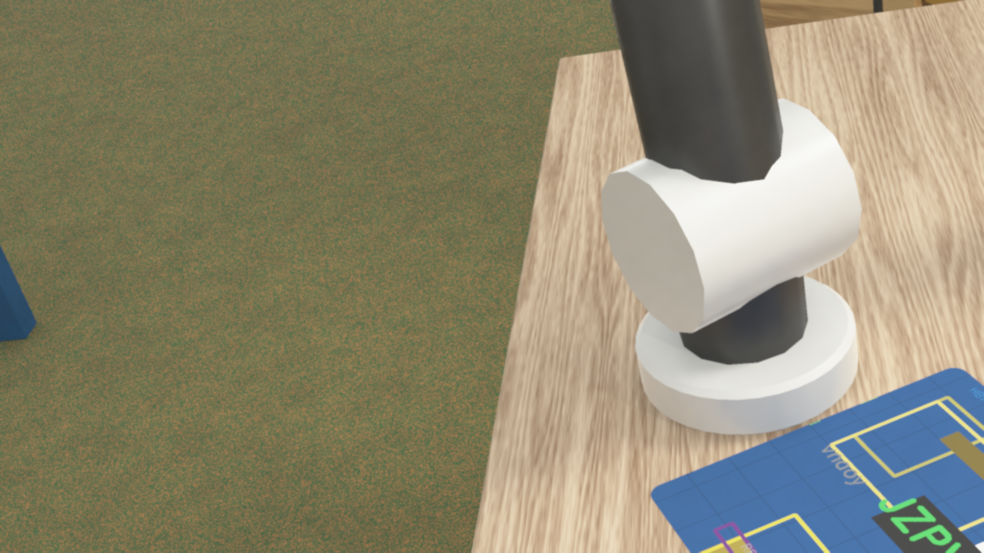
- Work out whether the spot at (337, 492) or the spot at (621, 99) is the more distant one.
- The spot at (337, 492).
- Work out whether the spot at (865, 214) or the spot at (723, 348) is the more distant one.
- The spot at (865, 214).
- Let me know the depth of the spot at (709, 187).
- Approx. 29.3 in.
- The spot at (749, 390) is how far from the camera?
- Approx. 31.0 in.
